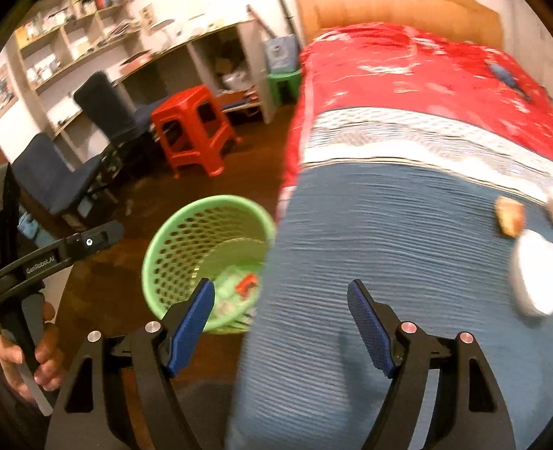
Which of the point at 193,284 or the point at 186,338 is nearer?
the point at 186,338

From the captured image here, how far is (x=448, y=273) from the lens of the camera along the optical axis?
150 mm

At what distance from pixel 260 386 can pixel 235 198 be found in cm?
33.3

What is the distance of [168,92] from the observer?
167.9 centimetres

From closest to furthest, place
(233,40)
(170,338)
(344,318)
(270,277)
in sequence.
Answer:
(170,338) → (344,318) → (270,277) → (233,40)

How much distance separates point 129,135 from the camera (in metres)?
1.07

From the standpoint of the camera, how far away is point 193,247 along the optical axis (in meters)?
0.50

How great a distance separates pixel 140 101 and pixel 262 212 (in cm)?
214.7

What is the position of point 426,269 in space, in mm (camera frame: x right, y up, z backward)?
(131, -39, -159)

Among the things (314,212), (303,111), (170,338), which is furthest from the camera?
(303,111)

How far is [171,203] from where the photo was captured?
3.731 ft

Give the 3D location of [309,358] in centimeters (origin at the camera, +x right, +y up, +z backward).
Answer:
(2.5, -10.2, -14.6)

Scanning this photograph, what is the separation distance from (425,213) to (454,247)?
1.92 inches

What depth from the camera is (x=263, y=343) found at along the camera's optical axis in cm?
17.0

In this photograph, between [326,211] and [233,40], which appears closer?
[326,211]

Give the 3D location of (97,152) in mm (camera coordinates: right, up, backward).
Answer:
(-1442, 574, -1263)

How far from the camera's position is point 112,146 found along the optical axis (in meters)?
1.25

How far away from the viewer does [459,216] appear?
0.585ft

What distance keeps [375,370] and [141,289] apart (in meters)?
1.03

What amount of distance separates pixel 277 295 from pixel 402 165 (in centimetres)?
21.5

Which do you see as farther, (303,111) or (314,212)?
(303,111)

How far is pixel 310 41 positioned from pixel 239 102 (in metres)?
0.69

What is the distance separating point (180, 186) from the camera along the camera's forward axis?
120.9 cm
